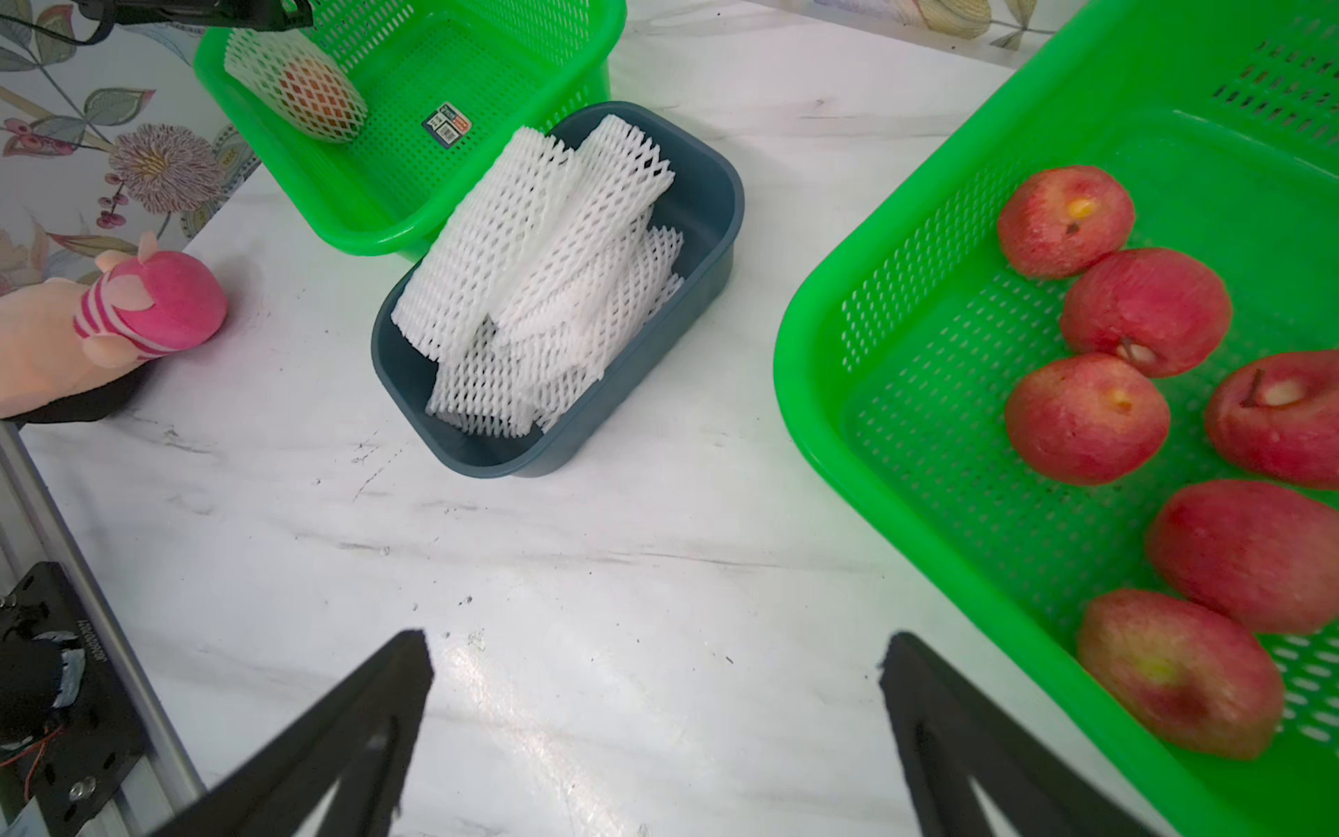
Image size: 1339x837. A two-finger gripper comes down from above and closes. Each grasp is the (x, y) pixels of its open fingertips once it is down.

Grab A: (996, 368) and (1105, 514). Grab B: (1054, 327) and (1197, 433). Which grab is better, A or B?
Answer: A

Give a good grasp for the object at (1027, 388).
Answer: [[1013, 361], [1129, 501]]

